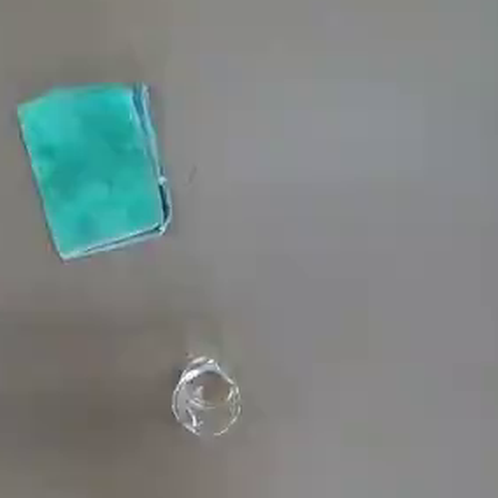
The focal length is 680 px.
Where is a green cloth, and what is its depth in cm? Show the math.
Location: (88, 137)
Endpoints: (79, 87), (116, 246)
Size in pixels = √((116 - 79)² + (246 - 87)²) = 163 px
Actual size ≈ 14.7 cm
Depth = focal length × actual size / size in pixels = 680 × 14.7 / 163 = 61.3 cm
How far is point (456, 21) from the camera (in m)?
0.614
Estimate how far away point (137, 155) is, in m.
0.621
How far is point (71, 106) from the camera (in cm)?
61.0
